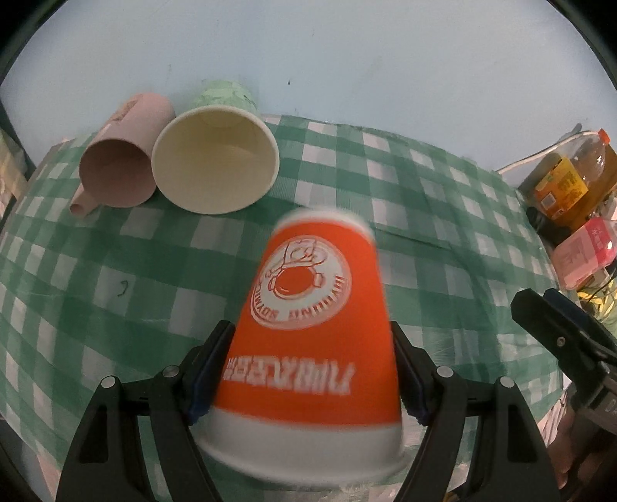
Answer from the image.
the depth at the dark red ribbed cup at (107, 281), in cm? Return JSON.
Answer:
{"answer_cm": null}
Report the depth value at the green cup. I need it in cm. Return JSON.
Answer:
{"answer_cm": 17.0}
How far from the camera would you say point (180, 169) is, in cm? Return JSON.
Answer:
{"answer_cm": 14.3}
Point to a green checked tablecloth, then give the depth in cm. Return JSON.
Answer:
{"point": [424, 232], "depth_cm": 20.3}
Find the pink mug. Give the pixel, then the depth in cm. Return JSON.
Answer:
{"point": [120, 162], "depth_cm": 15.3}
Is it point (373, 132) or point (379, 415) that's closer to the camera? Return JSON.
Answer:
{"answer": "point (379, 415)"}
